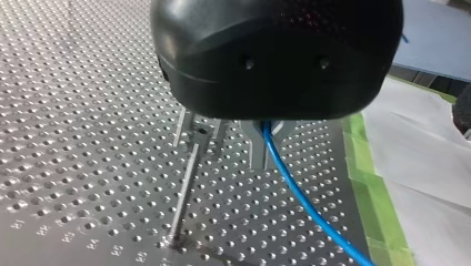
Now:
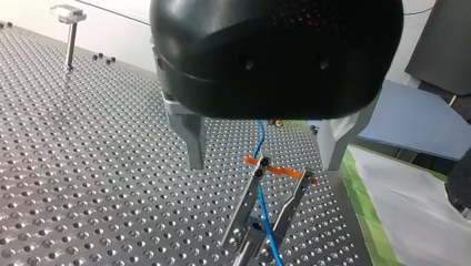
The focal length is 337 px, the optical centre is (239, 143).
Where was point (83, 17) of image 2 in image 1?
out of view
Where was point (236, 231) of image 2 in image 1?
[182, 134]
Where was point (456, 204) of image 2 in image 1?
[461, 126]
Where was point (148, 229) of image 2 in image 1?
[139, 143]
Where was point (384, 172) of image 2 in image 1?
[387, 94]
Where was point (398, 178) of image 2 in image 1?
[401, 100]
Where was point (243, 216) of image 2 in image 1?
[186, 122]
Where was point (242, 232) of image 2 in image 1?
[187, 135]
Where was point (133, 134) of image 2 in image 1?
[131, 60]
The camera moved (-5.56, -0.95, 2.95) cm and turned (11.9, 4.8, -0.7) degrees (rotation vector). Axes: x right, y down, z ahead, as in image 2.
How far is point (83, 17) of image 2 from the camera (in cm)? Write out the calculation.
Match in image 1: out of view, so can't triangulate
Depth ≈ 59.3 cm
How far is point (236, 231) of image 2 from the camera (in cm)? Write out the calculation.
Match in image 1: (182, 134)
Lens distortion: small
Without the rotation = (182, 134) rotated by (-11.9, -4.8, 0.7) degrees = (151, 204)
Shift in x = 151 − 236 = -85 px
Pixels from centre = 151 − 239 = -88 px
Depth = (focal length × move right − pixels from centre × move ahead) / shift = (337 × (-5.56) − (-88) × 2.95) / (-85) = (-1873.72 − (-259.6)) / (-85) = -1614.12 / (-85) = 19.0 cm
